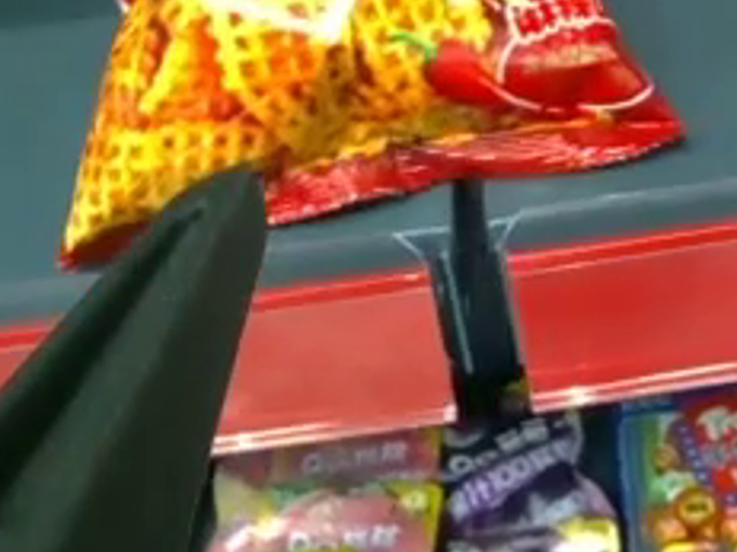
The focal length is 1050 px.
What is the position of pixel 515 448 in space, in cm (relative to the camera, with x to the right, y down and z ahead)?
(8.9, 10.4, 63.0)

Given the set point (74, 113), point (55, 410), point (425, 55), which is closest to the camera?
point (55, 410)

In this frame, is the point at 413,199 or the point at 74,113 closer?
the point at 413,199

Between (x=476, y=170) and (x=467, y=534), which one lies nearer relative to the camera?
(x=476, y=170)

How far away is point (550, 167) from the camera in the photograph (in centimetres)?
24.6

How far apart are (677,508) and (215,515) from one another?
0.276 m

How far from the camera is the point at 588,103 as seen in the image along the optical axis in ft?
0.798

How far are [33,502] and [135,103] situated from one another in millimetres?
170

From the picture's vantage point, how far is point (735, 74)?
0.258 meters

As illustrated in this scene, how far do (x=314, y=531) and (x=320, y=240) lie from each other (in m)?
0.391

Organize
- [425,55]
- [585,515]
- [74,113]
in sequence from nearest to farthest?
[425,55] → [74,113] → [585,515]

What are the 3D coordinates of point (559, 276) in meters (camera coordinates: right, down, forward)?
(0.044, 0.000, 0.236)

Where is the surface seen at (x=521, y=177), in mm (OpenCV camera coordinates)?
(37, -23, 249)

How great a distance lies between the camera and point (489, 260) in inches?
9.54

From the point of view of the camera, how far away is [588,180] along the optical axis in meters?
0.243

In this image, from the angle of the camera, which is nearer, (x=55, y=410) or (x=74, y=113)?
(x=55, y=410)

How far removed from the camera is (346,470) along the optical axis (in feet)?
2.114

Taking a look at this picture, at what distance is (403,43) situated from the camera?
0.762 ft

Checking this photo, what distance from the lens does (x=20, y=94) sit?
0.336m

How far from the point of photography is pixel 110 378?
9.8 cm

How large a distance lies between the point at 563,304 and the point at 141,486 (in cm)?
15.6

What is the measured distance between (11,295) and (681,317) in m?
0.158

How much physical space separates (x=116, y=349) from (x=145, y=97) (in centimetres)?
15.1
